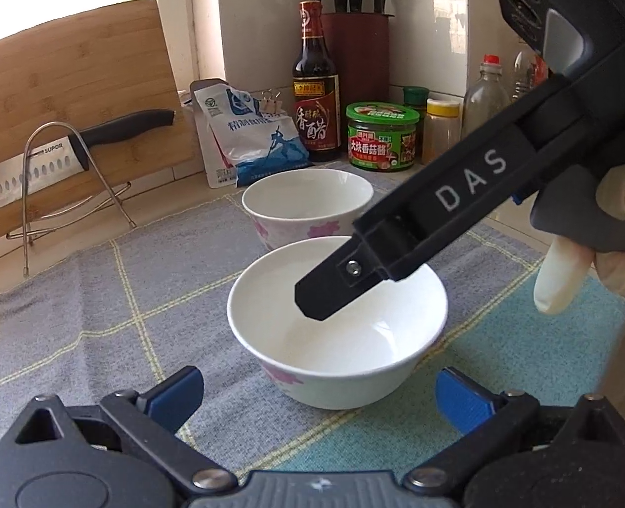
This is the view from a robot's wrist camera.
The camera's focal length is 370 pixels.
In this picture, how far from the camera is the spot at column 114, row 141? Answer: 36.2cm
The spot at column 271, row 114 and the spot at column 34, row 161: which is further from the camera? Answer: The spot at column 271, row 114
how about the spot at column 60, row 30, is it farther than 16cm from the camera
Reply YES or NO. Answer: YES
